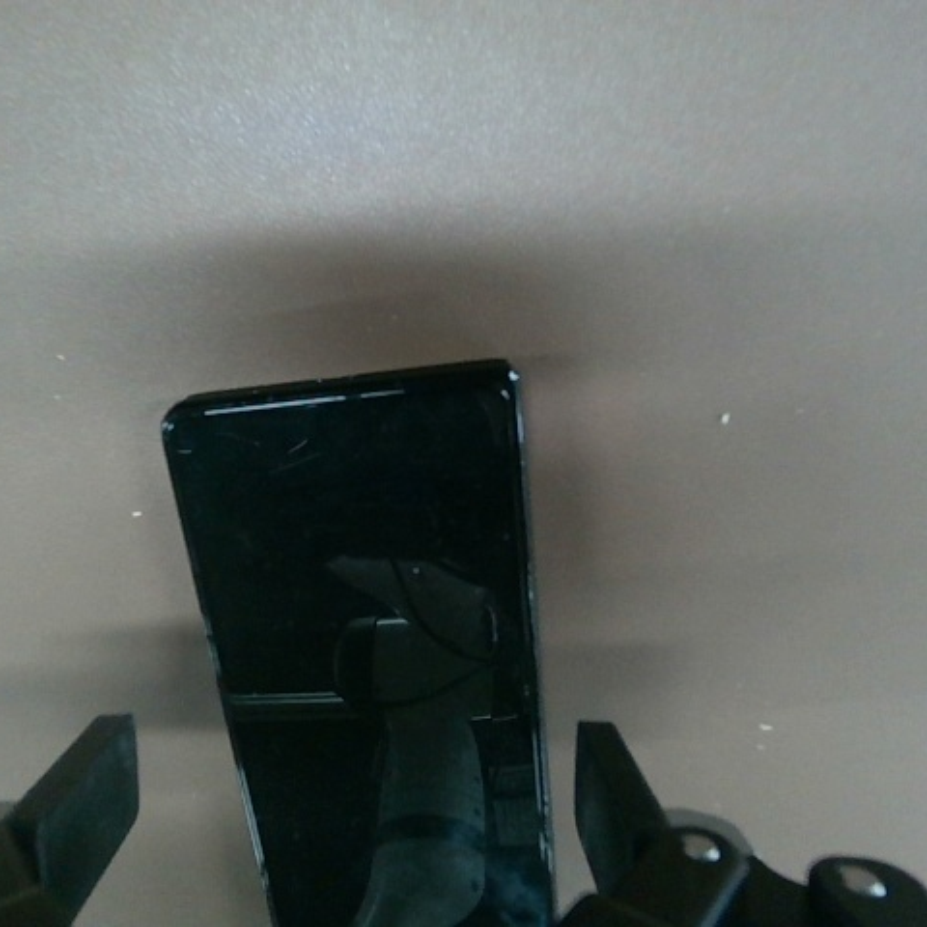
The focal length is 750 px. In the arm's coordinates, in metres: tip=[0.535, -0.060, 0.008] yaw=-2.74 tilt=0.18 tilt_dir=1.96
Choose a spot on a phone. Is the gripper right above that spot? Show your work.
Phone: at (362, 655)
Spot straight below the gripper: (363, 738)
Gap right in the picture: about 0.000 m
Gap up in the picture: about 0.022 m
Picture right, in the arm's axes = (cos(yaw), sin(yaw)) = (cos(-2.74), sin(-2.74)) = (-0.920, -0.391)
Picture up, in the arm's axes = (-sin(yaw), cos(yaw)) = (0.391, -0.920)
Move = gap right * picture right + gap up * picture up = 0.000 * (-0.920, -0.391) + 0.022 * (0.391, -0.920) = (0.009, -0.020) m
New position = tip + move = (0.535, -0.060) + (0.009, -0.020) = (0.544, -0.080) m
Length of the move = sqrt(0.009^2 + (-0.020)^2) = 0.022 m
Lined up (within 0.02 m)? 0.022 >= 0.02, so no
